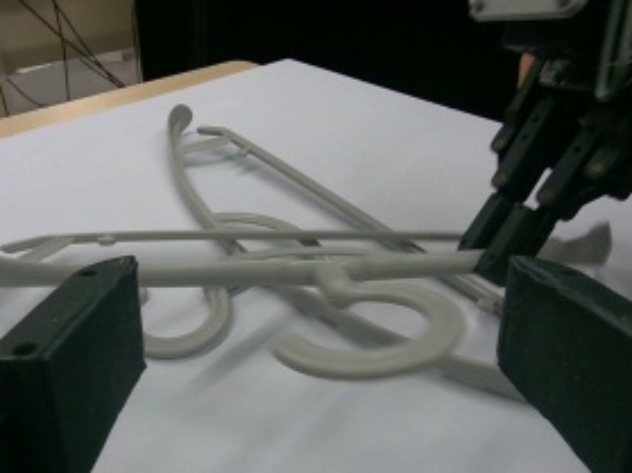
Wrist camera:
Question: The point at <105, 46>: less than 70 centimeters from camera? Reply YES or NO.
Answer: NO.

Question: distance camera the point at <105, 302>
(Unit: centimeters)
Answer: 7.9 centimeters.

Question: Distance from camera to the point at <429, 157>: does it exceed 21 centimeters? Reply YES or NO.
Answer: YES.

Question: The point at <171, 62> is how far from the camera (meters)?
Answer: 1.511 meters.

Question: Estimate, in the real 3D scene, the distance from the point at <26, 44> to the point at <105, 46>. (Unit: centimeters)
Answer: 27.2 centimeters.

